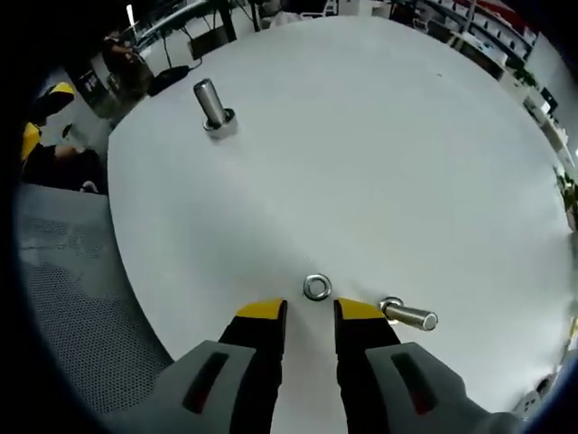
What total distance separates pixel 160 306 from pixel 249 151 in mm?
172

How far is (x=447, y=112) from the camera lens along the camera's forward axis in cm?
18.8

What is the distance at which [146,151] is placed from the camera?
0.636 ft

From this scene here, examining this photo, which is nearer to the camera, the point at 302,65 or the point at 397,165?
the point at 397,165

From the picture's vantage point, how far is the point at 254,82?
22.1 centimetres

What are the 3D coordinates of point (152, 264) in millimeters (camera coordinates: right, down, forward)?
(-143, 46, 138)

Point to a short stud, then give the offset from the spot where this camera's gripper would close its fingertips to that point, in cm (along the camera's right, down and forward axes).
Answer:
(408, 316), offset (4.3, -0.4, -5.1)

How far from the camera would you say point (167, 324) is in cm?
11.8

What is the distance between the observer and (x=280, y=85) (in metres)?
0.212

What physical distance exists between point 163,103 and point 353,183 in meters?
0.361

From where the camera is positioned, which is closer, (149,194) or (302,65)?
(149,194)

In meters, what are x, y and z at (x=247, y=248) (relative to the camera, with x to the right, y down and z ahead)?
(-0.041, 0.024, 0.140)

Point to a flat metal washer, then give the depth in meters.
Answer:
(317, 287), 0.127 meters

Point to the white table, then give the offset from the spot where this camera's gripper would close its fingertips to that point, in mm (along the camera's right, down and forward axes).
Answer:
(380, 135), offset (70, -138, 44)

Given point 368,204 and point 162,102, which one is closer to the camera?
point 368,204

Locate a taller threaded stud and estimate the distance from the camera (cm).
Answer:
[210, 103], 14.5 cm

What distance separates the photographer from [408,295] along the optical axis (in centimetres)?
12.0

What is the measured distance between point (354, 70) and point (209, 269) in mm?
317

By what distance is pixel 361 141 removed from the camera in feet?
0.555

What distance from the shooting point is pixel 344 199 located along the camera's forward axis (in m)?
0.149

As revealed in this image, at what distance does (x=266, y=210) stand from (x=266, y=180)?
0.091 ft
